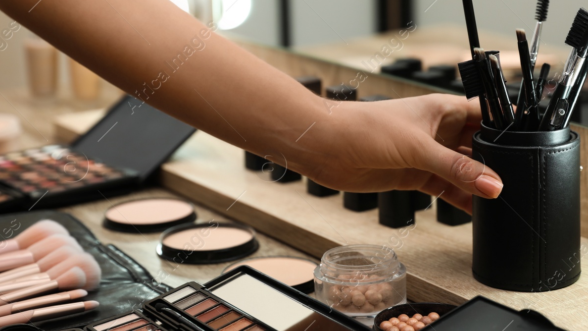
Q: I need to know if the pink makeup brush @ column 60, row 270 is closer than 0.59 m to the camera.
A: no
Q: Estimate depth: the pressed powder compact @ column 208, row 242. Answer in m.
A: 0.821
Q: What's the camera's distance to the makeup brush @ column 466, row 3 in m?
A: 0.707
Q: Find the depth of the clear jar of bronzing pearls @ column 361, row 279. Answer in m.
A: 0.700
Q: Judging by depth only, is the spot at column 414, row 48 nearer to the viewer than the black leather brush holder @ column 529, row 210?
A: no
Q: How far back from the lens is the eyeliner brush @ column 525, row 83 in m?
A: 0.686
